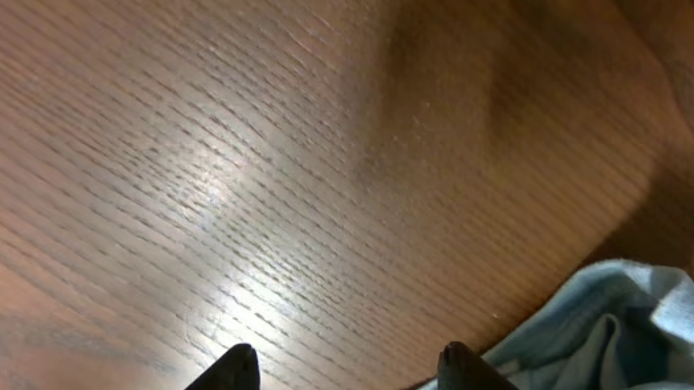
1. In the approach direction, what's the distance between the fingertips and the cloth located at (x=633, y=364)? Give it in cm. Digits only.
4.5
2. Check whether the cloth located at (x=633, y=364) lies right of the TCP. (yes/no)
yes
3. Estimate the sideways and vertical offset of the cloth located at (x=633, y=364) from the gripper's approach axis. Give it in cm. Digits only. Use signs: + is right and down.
10.5, 4.6
